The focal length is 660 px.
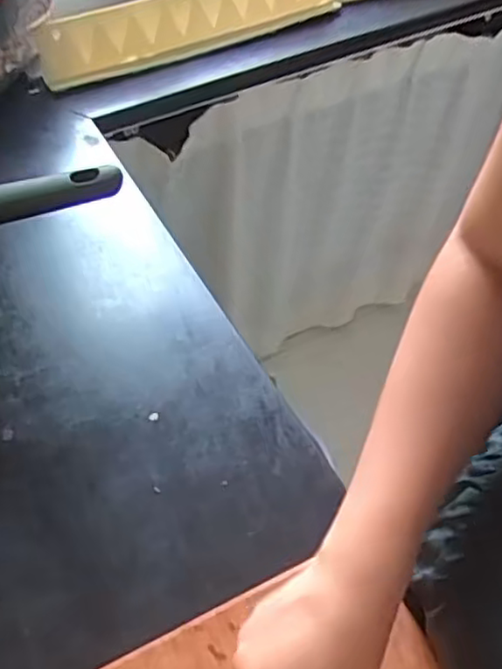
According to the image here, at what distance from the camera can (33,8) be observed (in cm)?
80.7

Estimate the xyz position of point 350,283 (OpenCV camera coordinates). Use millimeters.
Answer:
(221, -114, 1505)

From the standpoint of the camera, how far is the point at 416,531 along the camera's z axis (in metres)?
0.36

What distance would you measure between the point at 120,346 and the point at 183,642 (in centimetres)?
28.6

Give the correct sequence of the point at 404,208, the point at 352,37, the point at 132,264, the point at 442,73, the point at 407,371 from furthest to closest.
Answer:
the point at 404,208
the point at 442,73
the point at 352,37
the point at 132,264
the point at 407,371

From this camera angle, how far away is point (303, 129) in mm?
1094

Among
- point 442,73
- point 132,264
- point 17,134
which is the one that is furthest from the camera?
point 442,73

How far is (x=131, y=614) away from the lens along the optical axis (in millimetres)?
478

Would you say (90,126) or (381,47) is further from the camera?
(381,47)

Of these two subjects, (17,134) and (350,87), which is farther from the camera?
(350,87)

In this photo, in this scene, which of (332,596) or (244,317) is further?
(244,317)

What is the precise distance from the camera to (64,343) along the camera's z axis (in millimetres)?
624

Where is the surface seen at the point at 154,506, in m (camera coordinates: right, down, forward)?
(-0.080, 0.142, 0.533)

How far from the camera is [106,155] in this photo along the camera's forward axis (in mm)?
800

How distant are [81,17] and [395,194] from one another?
75.2cm

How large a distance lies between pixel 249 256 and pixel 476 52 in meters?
0.52

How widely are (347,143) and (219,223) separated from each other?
26.1 cm

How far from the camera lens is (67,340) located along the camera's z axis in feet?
2.06

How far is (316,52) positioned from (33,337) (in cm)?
61.3

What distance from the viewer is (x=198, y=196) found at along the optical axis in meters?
1.11

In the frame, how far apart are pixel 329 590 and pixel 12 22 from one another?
76.6cm

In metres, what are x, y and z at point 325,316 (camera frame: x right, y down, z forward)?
(0.170, -0.042, 1.536)

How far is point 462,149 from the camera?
1335 mm
